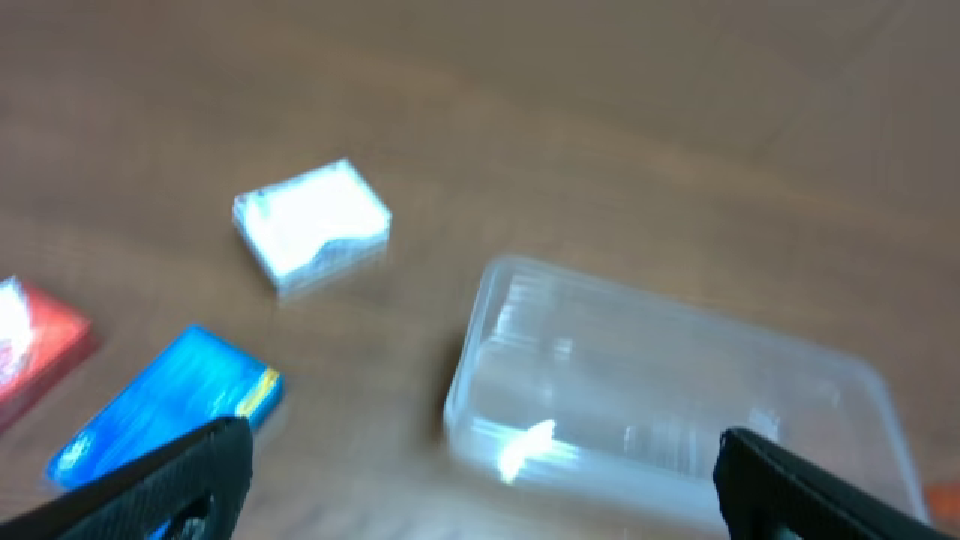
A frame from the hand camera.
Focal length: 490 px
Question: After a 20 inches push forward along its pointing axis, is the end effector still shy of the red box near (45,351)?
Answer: No.

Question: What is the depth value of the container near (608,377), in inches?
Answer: 17.1

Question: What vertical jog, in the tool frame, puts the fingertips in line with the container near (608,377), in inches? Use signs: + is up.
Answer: -8.0

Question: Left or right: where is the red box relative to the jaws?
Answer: left

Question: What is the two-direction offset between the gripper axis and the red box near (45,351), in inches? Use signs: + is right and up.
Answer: -11.2, -4.5

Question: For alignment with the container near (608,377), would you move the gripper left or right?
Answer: right

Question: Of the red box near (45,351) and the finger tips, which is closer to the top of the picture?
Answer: The red box near (45,351).

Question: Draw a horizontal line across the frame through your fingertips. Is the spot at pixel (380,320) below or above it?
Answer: Above.

